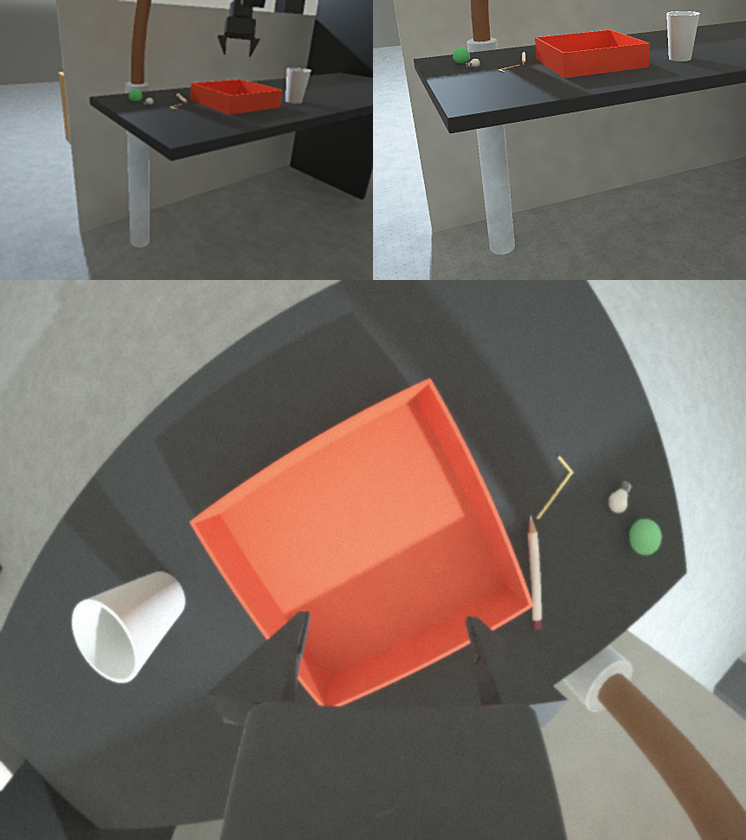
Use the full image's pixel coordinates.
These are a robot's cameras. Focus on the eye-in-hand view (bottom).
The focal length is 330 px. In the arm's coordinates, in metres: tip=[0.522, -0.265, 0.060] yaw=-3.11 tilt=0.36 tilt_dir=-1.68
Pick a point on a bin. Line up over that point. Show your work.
Bin: pixel (370, 546)
Going straight down, the gripper lands at: (373, 544)
Offset right in the picture ≈ -0.002 m
Offset up in the picture ≈ -0.002 m
Picture right, in the arm's axes = (cos(yaw), sin(yaw)) = (cos(-3.11), sin(-3.11)) = (-1.000, -0.032)
Picture up, in the arm's axes = (-sin(yaw), cos(yaw)) = (0.032, -1.000)
Move = offset right * picture right + offset up * picture up = -0.002 * (-1.000, -0.032) + (-0.002) * (0.032, -1.000) = (0.002, 0.002) m
New position = tip + move = (0.522, -0.265) + (0.002, 0.002) = (0.524, -0.263) m
Length of the move = sqrt(0.002^2 + 0.002^2) = 0.003 m
Lined up already (within 0.02 m)? 0.003 < 0.02, so yes
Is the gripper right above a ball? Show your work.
Ball: pixel (645, 537)
Going straight down, the gripper lands at: (373, 544)
Offset right in the picture ≈ 0.305 m
Offset up in the picture ≈ 0.028 m
Picture right, in the arm's axes = (cos(yaw), sin(yaw)) = (cos(-3.11), sin(-3.11)) = (-1.000, -0.032)
Picture up, in the arm's axes = (-sin(yaw), cos(yaw)) = (0.032, -1.000)
Move = offset right * picture right + offset up * picture up = 0.305 * (-1.000, -0.032) + 0.028 * (0.032, -1.000) = (-0.304, -0.038) m
New position = tip + move = (0.522, -0.265) + (-0.304, -0.038) = (0.218, -0.303) m
Length of the move = sqrt((-0.304)^2 + (-0.038)^2) = 0.306 m
Lined up (within 0.02 m)? 0.306 >= 0.02, so no
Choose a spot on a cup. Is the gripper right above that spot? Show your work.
Cup: pixel (139, 618)
Going straight down, the gripper lands at: (373, 544)
Offset right in the picture ≈ -0.193 m
Offset up in the picture ≈ -0.044 m
Picture right, in the arm's axes = (cos(yaw), sin(yaw)) = (cos(-3.11), sin(-3.11)) = (-1.000, -0.032)
Picture up, in the arm's axes = (-sin(yaw), cos(yaw)) = (0.032, -1.000)
Move = offset right * picture right + offset up * picture up = -0.193 * (-1.000, -0.032) + (-0.044) * (0.032, -1.000) = (0.192, 0.050) m
New position = tip + move = (0.522, -0.265) + (0.192, 0.050) = (0.714, -0.215) m
Length of the move = sqrt(0.192^2 + 0.050^2) = 0.198 m
Lined up (within 0.02 m)? 0.198 >= 0.02, so no
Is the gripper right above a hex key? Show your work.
Hex key: pixel (559, 488)
Going straight down, the gripper lands at: (373, 544)
Offset right in the picture ≈ 0.190 m
Offset up in the picture ≈ 0.066 m
Picture right, in the arm's axes = (cos(yaw), sin(yaw)) = (cos(-3.11), sin(-3.11)) = (-1.000, -0.032)
Picture up, in the arm's axes = (-sin(yaw), cos(yaw)) = (0.032, -1.000)
Move = offset right * picture right + offset up * picture up = 0.190 * (-1.000, -0.032) + 0.066 * (0.032, -1.000) = (-0.188, -0.072) m
New position = tip + move = (0.522, -0.265) + (-0.188, -0.072) = (0.334, -0.337) m
Length of the move = sqrt((-0.188)^2 + (-0.072)^2) = 0.201 m
Lined up (within 0.02 m)? 0.201 >= 0.02, so no
